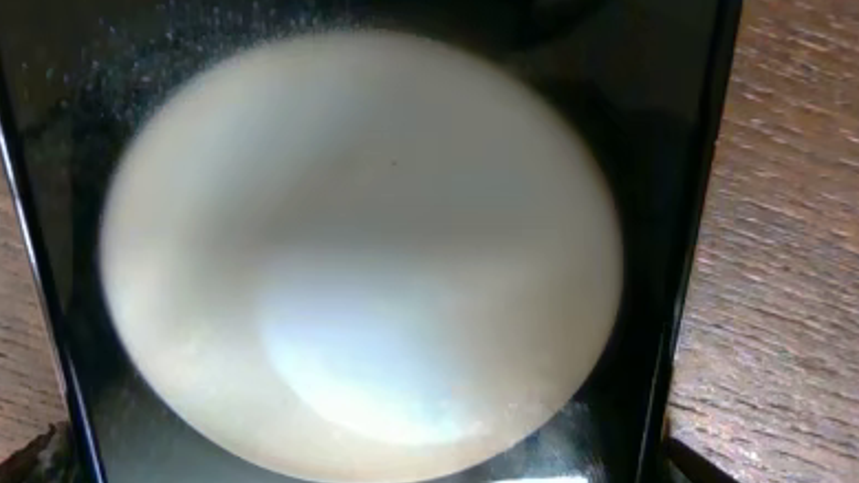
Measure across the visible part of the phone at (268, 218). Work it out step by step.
True size ≈ 7.8 cm
Edge pixels: (18, 218), (697, 218)
Apparent size = 697 − 18 = 679 px
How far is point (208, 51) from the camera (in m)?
0.072
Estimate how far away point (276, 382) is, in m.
0.084
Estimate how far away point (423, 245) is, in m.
0.078
